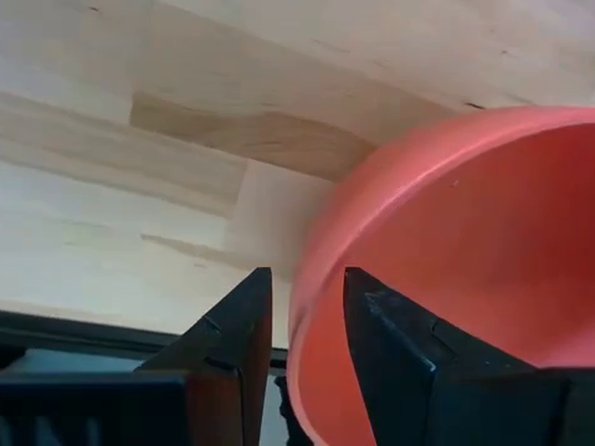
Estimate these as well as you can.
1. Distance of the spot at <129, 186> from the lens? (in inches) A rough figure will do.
6 in, roughly.
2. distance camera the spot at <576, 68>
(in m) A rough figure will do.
Depth: 0.17 m.
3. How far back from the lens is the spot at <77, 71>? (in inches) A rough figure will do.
Depth: 5 in.
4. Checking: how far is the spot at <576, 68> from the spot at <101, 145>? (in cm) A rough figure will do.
They're about 19 cm apart.
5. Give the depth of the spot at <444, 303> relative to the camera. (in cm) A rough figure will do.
Approximately 19 cm.
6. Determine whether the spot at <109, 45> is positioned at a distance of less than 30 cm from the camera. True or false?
true
